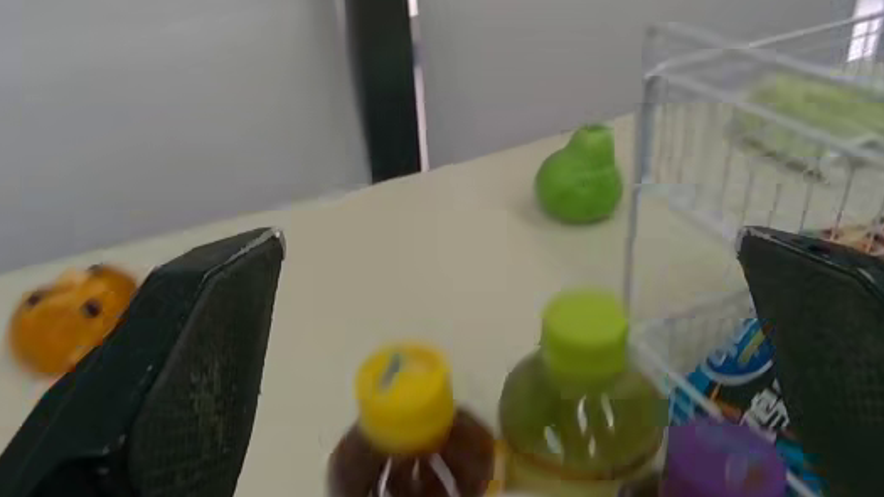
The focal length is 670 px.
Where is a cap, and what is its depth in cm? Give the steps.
Pixel: (403, 384)
Edge pixels: (396, 346), (413, 449)
Span in pixels = sqrt((413 - 396)^2 + (449 - 346)^2) = 104 px
True span: about 3.4 cm
Distance from the camera = focal length * true span / span in pixels = 670 * 3.4 / 104 = 21.9 cm
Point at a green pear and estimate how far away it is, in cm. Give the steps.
Pixel: (578, 182)
Edge pixels: (569, 139), (586, 222)
Span in pixels = sqrt((586 - 569)^2 + (222 - 139)^2) = 85 px
True span: about 7.2 cm
Distance from the camera = focal length * true span / span in pixels = 670 * 7.2 / 85 = 56.8 cm
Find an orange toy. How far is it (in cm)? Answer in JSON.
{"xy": [61, 319], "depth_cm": 42.8}
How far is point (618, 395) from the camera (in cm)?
23.0
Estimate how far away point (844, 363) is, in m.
0.08
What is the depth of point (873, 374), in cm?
7.1
